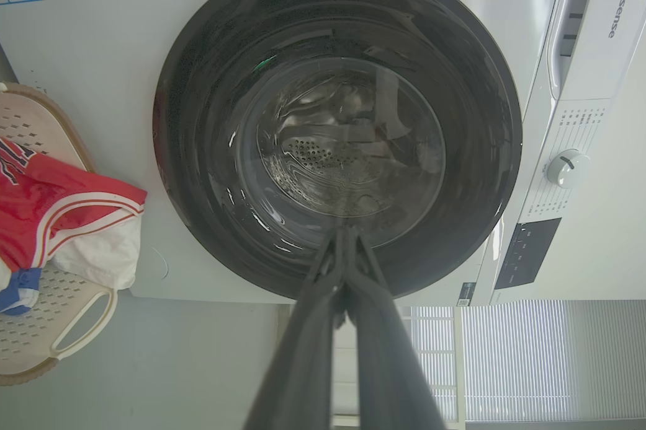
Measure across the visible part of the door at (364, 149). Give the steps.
True size ≈ 48.8 cm
Edges: (155, 149), (520, 149)
Size in pixels = 520 − 155 = 365 px
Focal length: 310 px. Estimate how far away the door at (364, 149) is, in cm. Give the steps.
Distance from the camera = focal length × true size ÷ size in pixels = 310 × 48.8 ÷ 365 = 41.4 cm
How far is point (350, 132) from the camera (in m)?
0.47
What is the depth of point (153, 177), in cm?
47.5
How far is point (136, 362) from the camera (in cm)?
68.1
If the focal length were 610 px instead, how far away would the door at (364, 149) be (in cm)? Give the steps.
Distance from the camera = focal length × true size ÷ size in pixels = 610 × 48.8 ÷ 365 = 81.6 cm
